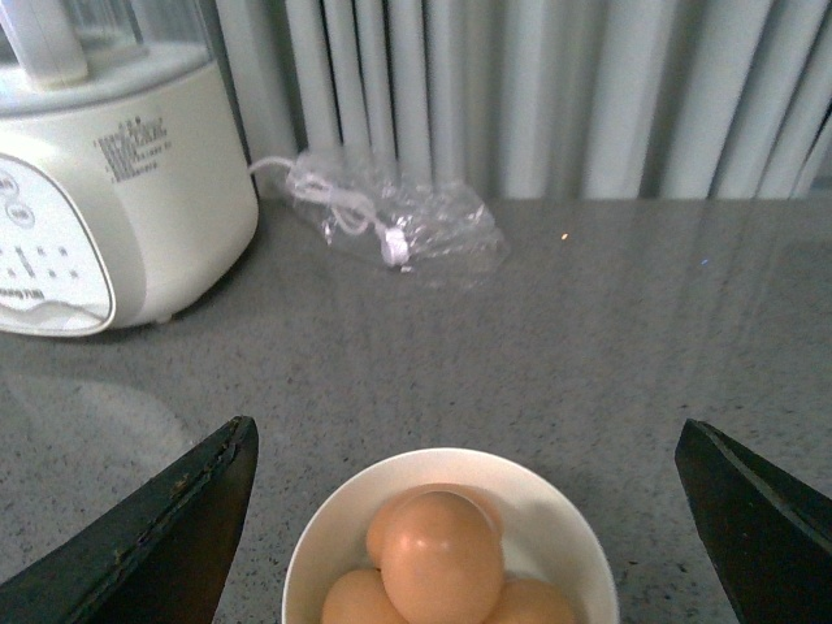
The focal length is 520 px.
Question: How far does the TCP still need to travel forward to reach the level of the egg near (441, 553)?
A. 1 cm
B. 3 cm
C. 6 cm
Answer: B

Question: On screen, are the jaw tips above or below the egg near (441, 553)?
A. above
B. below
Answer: A

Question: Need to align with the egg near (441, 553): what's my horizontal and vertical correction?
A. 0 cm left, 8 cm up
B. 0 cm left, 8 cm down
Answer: B

